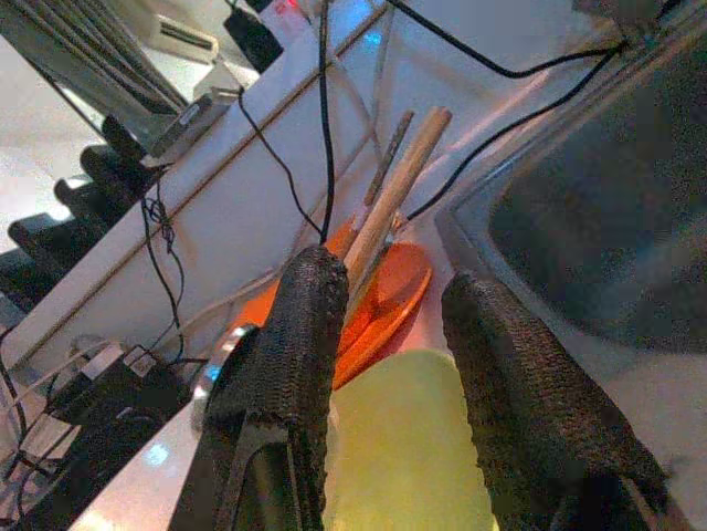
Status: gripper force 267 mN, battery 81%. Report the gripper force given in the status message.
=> 267 mN
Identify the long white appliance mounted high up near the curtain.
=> It looks like a wall-mounted air conditioner.
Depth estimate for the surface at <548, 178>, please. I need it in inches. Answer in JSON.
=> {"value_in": 15.4}
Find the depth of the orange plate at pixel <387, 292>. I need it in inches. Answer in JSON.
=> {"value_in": 13.9}
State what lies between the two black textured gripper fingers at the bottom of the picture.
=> A smooth yellow-green object is between the two gripper fingers.
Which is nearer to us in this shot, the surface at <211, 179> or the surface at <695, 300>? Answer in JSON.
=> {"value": "surface at <695, 300>"}
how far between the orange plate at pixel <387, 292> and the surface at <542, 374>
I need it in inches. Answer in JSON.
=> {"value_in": 11.4}
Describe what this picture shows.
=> A tilted view from a gripper with two black textured fingers shows a yellow-green object, an orange item with wooden-looking sticks by it, loose black cables and a dark rounded-corner panel or basin on the right.
